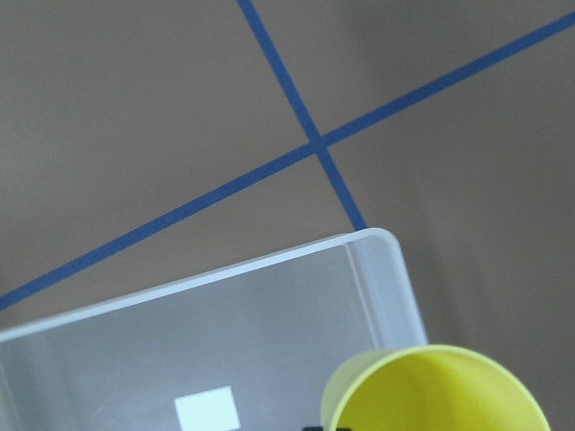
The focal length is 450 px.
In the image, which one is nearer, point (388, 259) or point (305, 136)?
point (388, 259)

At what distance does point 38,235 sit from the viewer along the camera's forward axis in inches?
13.95

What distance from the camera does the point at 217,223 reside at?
355 mm

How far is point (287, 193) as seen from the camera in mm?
355

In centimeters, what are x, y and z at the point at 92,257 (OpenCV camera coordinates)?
(-15.3, 3.3, 35.5)

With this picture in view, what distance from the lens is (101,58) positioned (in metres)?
0.352

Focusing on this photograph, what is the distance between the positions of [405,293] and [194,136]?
0.661ft

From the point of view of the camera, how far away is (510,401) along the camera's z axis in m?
0.193

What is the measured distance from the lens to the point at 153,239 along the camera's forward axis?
35.5cm

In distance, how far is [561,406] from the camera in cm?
35.9

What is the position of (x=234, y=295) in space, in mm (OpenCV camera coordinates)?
(-42, 63, 355)

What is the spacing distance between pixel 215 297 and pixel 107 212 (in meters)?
0.108

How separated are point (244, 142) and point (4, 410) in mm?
283

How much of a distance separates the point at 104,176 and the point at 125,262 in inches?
2.73

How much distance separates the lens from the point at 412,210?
0.355m

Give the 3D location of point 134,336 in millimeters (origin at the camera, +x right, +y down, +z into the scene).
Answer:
(-120, 95, 355)

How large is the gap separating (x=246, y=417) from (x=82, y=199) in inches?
8.46

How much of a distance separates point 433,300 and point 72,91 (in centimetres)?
32.9

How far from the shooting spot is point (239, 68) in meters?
0.353

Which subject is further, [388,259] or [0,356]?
[0,356]
